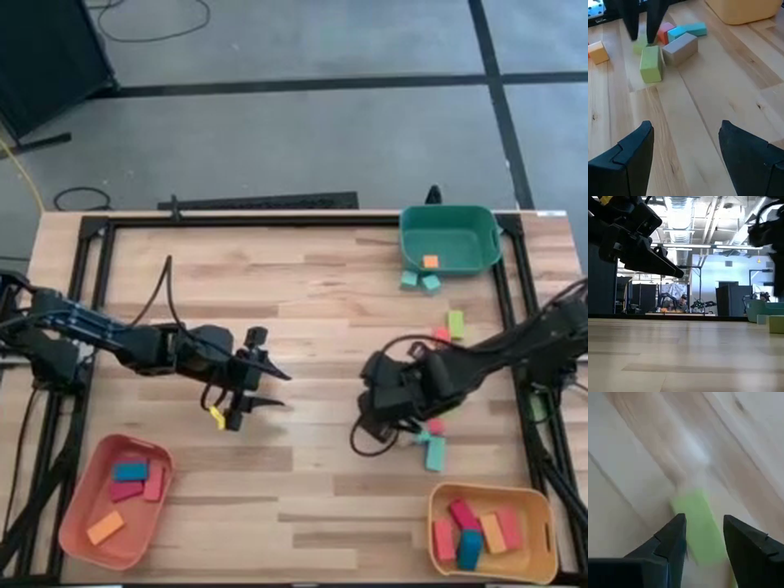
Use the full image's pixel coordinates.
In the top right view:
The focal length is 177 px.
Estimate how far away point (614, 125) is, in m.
0.247
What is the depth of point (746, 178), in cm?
7.5
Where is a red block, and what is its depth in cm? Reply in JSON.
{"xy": [664, 32], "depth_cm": 33.7}
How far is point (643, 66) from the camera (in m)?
0.278
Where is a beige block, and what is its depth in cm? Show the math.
Pixel: (679, 49)
Endpoints: (664, 59), (697, 39)
Apparent size = √((697 - 664)² + (59 - 39)²) = 39 px
Real size ≈ 6.9 cm
Depth = focal length × real size / apparent size = 177 × 6.9 / 39 = 31.3 cm
